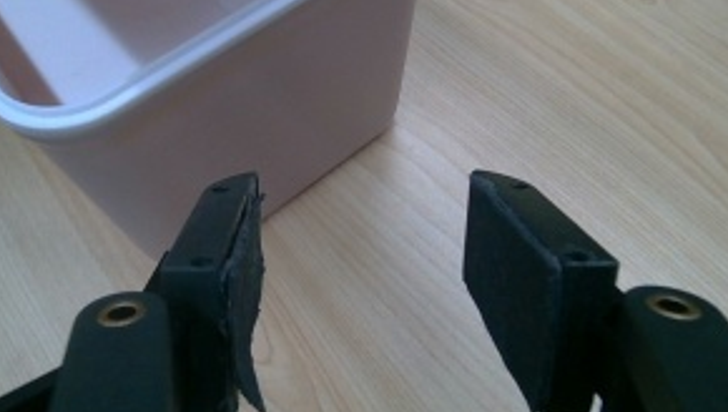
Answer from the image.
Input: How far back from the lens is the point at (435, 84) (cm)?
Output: Somewhere near 30.4 centimetres.
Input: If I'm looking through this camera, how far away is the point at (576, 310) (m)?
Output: It's about 0.075 metres away.
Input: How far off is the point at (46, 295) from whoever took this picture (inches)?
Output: Looks like 9.7 inches.
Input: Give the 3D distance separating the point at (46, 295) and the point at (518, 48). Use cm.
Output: I'd say 28.0 centimetres.
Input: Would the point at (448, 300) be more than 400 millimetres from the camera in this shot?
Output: nope
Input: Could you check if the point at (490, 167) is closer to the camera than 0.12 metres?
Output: nope
